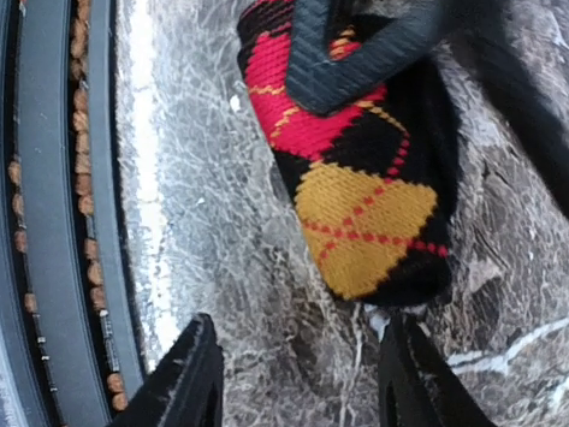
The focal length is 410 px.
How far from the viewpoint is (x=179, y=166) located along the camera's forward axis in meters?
0.133

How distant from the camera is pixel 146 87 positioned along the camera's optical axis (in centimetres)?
13.1

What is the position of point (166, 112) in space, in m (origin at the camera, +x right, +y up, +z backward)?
(-0.040, 0.033, -0.131)

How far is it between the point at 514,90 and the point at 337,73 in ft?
0.280

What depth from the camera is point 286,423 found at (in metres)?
0.139

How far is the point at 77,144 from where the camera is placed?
133 mm

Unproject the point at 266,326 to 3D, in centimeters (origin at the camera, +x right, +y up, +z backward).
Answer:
(-0.6, -3.9, -13.7)

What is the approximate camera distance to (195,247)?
5.29 inches

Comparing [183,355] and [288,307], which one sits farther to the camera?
[288,307]

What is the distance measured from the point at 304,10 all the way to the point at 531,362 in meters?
0.159

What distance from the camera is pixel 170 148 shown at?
13.2 cm

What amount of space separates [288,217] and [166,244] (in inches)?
1.64

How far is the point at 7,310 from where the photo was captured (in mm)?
130

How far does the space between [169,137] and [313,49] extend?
5.8cm

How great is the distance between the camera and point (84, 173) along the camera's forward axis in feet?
0.442

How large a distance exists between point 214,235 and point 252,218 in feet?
0.044

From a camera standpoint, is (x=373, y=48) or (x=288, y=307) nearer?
(x=373, y=48)

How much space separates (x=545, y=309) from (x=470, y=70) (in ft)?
0.332

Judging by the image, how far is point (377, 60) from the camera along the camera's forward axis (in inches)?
3.69

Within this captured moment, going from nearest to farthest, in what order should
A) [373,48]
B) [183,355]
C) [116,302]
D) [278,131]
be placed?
[183,355] < [373,48] < [278,131] < [116,302]

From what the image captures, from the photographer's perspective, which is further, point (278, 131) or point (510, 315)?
point (510, 315)

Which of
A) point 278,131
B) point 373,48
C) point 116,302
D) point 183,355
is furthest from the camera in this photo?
point 116,302

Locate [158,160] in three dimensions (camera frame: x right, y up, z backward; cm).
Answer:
(-4.2, 1.7, -13.2)
